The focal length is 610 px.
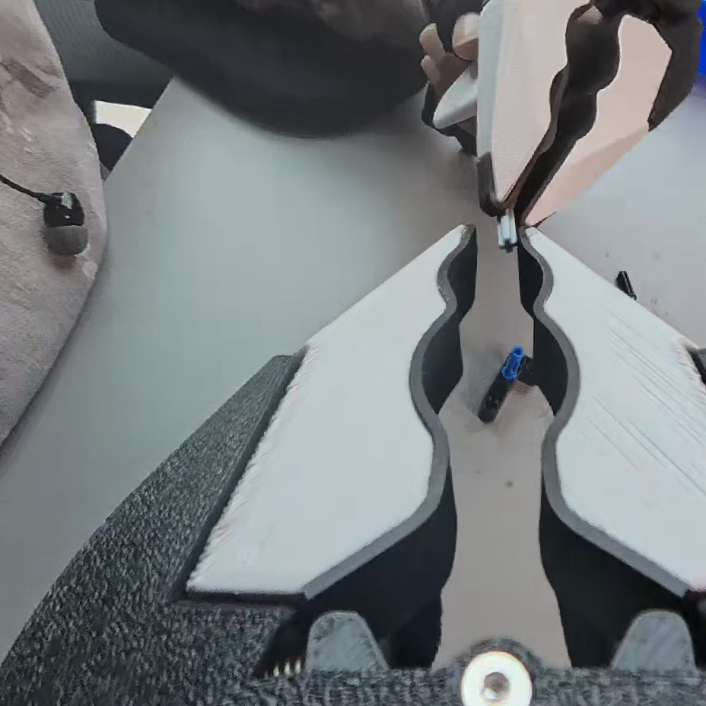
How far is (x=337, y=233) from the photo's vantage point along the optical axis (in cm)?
28.0

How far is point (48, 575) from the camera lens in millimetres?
206

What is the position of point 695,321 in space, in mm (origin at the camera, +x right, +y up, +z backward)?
(160, 15, -256)

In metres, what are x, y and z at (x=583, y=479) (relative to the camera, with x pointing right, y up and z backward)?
(0.029, -0.015, -0.072)

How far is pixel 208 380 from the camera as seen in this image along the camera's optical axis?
0.240 m

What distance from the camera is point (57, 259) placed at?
0.247 m

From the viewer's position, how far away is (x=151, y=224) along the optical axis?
0.920ft

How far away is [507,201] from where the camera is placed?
0.494 feet

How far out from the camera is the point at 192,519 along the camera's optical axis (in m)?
0.079

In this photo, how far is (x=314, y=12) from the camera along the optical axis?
13.39 inches

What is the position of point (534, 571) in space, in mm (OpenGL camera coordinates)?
(62, -71, -202)

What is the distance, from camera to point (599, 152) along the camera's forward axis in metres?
0.160
